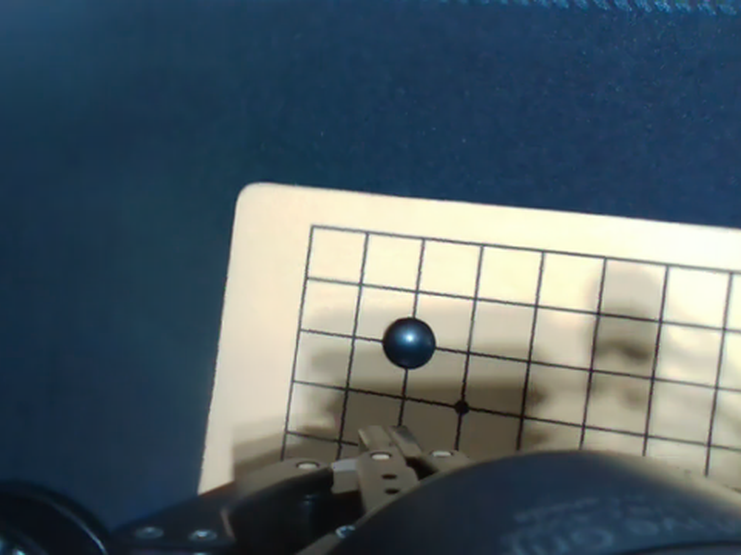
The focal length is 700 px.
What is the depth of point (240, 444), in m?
0.303
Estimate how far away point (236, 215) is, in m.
0.305
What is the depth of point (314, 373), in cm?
29.8
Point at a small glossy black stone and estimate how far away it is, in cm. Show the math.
Pixel: (408, 338)
Endpoints: (383, 343), (434, 343)
Size in pixels = 434 - 383 = 51 px
Real size ≈ 2.1 cm
Depth = focal length * real size / size in pixels = 700 * 2.1 / 51 = 28.8 cm
